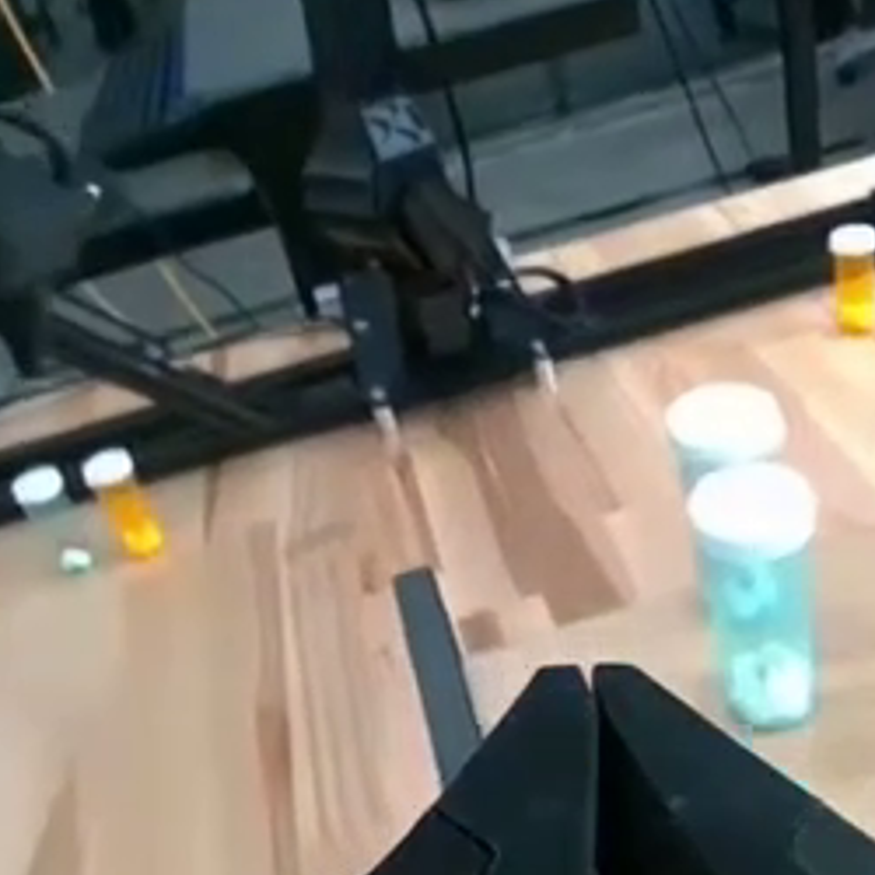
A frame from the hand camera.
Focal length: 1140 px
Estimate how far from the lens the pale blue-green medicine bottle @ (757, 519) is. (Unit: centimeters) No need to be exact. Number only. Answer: 24
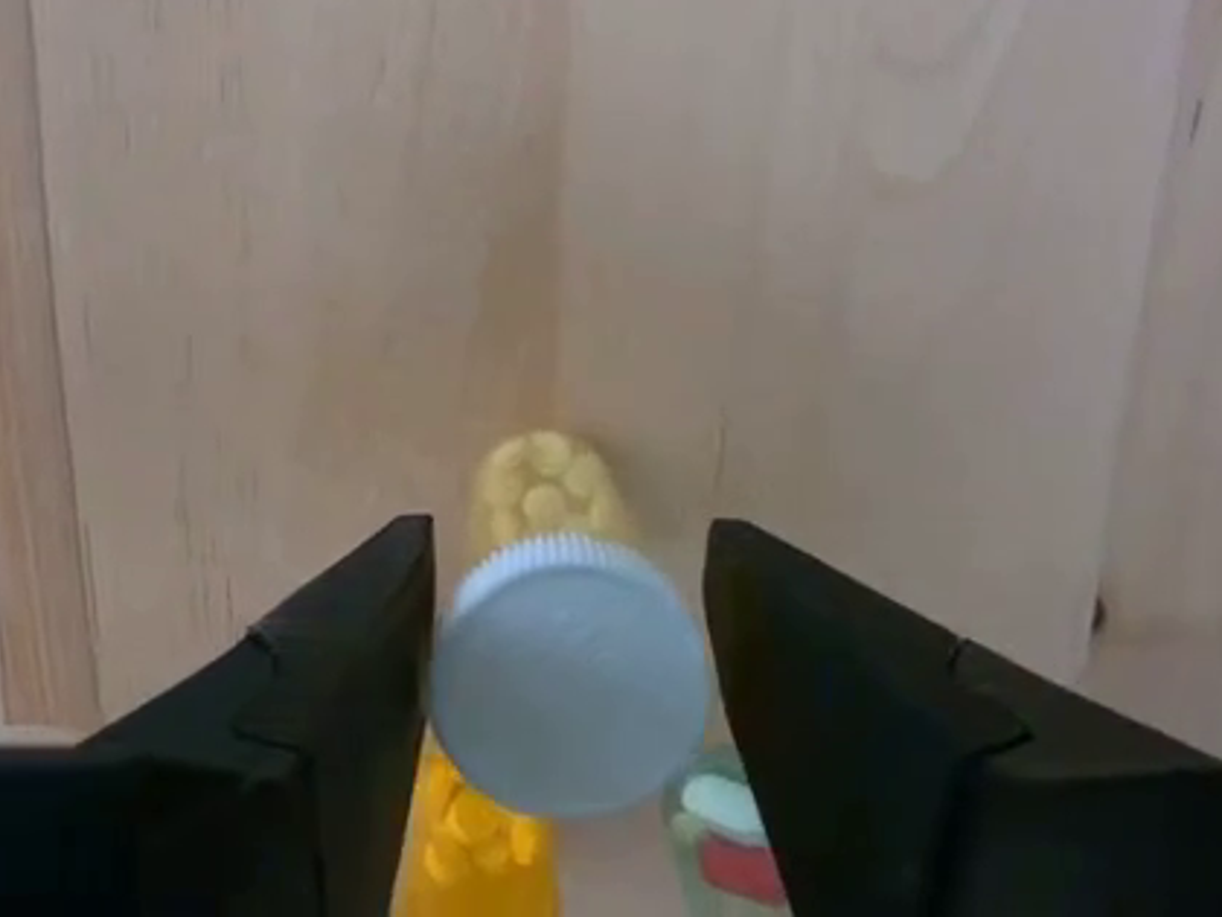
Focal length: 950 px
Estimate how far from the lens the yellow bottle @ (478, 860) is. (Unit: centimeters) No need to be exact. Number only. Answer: 12
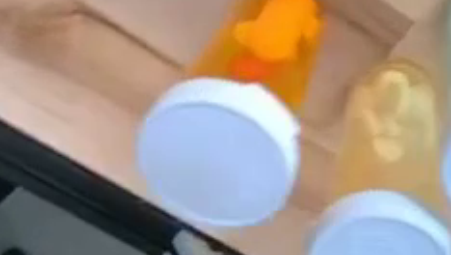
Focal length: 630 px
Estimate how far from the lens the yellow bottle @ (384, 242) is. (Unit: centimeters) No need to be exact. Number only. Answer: 11
